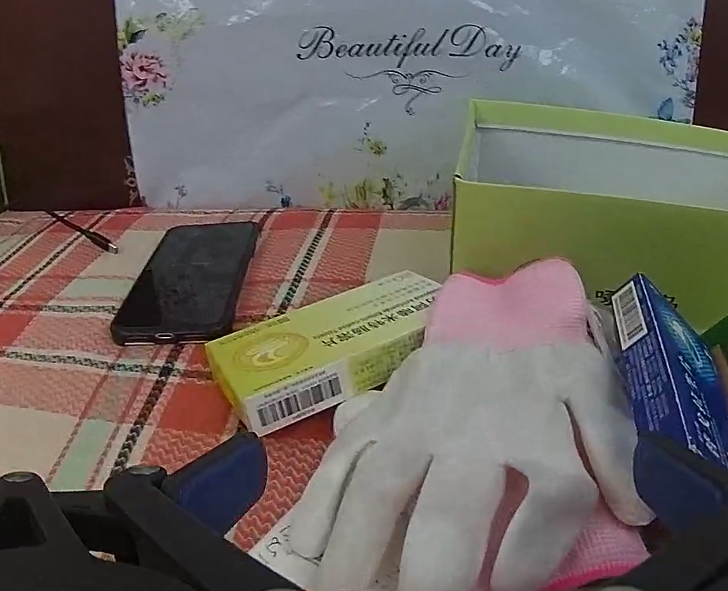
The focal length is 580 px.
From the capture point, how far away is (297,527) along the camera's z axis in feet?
0.569

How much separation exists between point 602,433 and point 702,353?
0.074 meters

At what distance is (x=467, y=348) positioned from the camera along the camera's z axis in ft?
0.700

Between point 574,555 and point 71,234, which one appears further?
point 71,234

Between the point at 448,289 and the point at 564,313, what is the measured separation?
5.4cm

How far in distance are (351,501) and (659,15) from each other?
0.425 meters

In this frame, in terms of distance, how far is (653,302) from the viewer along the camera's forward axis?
204mm

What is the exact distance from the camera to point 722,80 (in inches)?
15.46

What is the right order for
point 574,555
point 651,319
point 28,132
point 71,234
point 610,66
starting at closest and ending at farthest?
point 574,555 < point 651,319 < point 610,66 < point 71,234 < point 28,132

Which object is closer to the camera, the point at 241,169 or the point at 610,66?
the point at 610,66

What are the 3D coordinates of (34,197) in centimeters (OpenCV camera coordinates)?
(-33.8, -9.6, 51.0)

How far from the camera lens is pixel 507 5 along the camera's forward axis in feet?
1.277

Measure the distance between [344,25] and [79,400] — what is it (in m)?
0.323

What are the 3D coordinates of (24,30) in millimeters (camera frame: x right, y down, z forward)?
(-327, -241, 429)

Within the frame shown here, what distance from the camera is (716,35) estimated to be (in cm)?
37.5

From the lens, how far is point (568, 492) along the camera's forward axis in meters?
0.156

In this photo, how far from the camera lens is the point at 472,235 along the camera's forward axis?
0.893ft

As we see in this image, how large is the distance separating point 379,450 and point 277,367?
7.8 centimetres

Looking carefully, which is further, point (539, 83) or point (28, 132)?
point (28, 132)

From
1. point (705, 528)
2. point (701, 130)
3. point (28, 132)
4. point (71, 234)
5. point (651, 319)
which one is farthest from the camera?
point (28, 132)

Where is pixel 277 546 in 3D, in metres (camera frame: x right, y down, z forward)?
(-0.030, 0.082, 0.176)

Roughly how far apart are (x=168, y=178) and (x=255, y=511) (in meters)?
0.357

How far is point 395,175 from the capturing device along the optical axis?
0.468 meters
